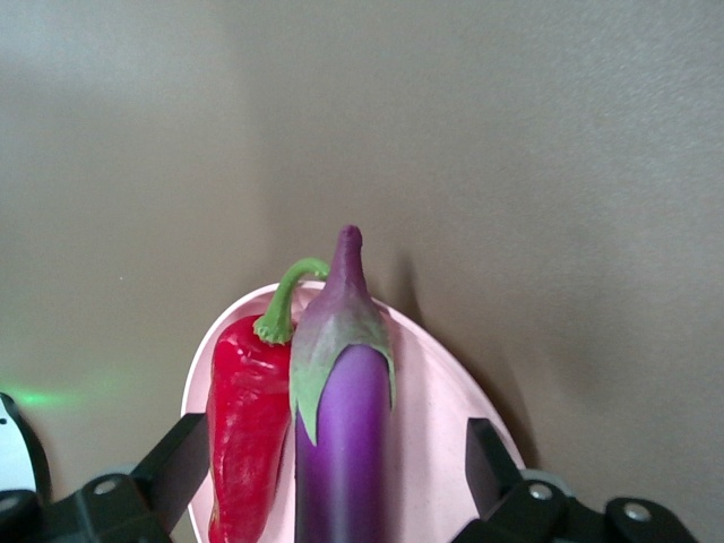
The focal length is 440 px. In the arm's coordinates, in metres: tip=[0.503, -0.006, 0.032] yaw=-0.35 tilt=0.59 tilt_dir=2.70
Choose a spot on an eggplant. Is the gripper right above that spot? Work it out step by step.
Eggplant: at (339, 441)
Where the gripper would land: (338, 442)
Offset right in the picture ≈ 0.013 m
Offset up in the picture ≈ 0.009 m
Picture right, in the arm's axes = (cos(yaw), sin(yaw)) = (cos(-0.35), sin(-0.35)) = (0.939, -0.343)
Picture up, in the arm's axes = (-sin(yaw), cos(yaw)) = (0.343, 0.939)
Move = offset right * picture right + offset up * picture up = 0.013 * (0.939, -0.343) + 0.009 * (0.343, 0.939) = (0.015, 0.004) m
New position = tip + move = (0.503, -0.006) + (0.015, 0.004) = (0.518, -0.002) m
Length of the move = sqrt(0.015^2 + 0.004^2) = 0.016 m
Lined up (within 0.02 m)? 0.016 < 0.02, so yes
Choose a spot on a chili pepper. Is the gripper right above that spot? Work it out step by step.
Chili pepper: at (247, 420)
Where the gripper would land: (338, 442)
Offset right in the picture ≈ -0.058 m
Offset up in the picture ≈ -0.004 m
Picture right, in the arm's axes = (cos(yaw), sin(yaw)) = (cos(-0.35), sin(-0.35)) = (0.939, -0.343)
Picture up, in the arm's axes = (-sin(yaw), cos(yaw)) = (0.343, 0.939)
Move = offset right * picture right + offset up * picture up = -0.058 * (0.939, -0.343) + (-0.004) * (0.343, 0.939) = (-0.056, 0.016) m
New position = tip + move = (0.503, -0.006) + (-0.056, 0.016) = (0.447, 0.010) m
Length of the move = sqrt((-0.056)^2 + 0.016^2) = 0.058 m
Lined up (within 0.02 m)? 0.058 >= 0.02, so no
